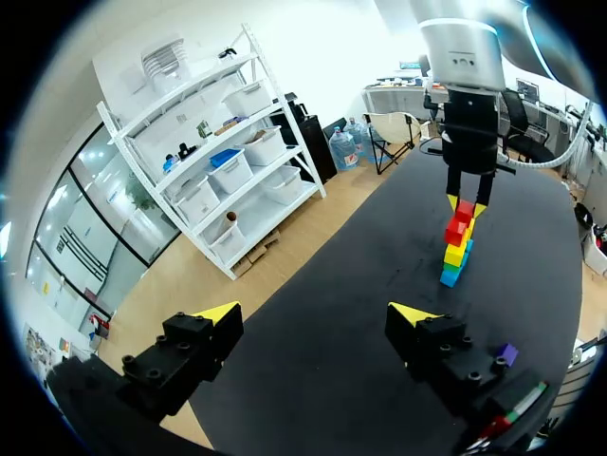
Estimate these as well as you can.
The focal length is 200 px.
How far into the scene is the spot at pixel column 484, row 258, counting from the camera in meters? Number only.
0.29
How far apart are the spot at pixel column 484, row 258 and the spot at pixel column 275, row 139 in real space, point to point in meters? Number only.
1.46
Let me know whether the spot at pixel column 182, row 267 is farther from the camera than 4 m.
No
